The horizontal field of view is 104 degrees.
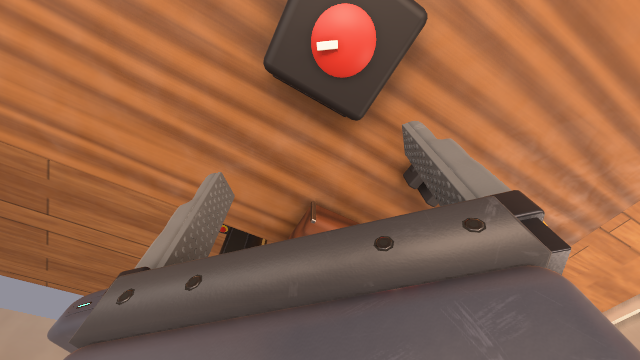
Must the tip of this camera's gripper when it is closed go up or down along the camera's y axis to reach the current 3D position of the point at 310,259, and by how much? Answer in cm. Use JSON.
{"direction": "down", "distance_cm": 3.0}

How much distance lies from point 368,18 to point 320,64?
0.065 metres

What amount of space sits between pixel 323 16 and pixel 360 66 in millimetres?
63

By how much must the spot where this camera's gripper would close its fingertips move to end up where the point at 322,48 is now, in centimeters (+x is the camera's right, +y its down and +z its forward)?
(0.8, -12.6, 10.8)

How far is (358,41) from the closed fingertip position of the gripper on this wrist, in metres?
0.179

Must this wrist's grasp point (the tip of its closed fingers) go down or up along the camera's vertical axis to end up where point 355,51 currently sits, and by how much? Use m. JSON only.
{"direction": "up", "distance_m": 0.126}

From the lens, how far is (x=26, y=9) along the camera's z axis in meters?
0.293

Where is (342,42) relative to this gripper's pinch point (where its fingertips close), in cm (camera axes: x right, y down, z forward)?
(2.8, -13.3, 10.9)

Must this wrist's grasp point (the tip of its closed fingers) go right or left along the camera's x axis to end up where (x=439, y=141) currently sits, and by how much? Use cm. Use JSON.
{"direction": "right", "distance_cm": 5.9}

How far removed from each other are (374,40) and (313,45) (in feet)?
0.214

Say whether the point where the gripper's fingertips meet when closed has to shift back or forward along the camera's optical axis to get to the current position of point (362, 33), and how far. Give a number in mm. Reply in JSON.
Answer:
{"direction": "forward", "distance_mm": 107}

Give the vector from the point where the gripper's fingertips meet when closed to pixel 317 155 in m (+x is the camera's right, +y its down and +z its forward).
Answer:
(0.001, -0.028, 0.246)

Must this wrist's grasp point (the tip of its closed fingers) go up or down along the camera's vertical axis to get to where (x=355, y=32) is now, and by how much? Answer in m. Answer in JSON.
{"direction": "up", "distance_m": 0.141}

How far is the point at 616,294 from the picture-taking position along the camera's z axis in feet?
6.737

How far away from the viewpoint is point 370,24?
0.262m

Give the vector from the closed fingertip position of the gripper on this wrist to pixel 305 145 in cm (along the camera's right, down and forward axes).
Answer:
(-1.8, -4.3, 23.6)

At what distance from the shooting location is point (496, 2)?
0.300 meters

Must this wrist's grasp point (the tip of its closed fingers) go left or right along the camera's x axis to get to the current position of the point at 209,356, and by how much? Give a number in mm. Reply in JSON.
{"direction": "left", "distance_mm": 16}

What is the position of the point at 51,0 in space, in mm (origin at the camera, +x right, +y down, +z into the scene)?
(-306, -205, 289)

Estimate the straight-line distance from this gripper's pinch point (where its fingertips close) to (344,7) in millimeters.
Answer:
192
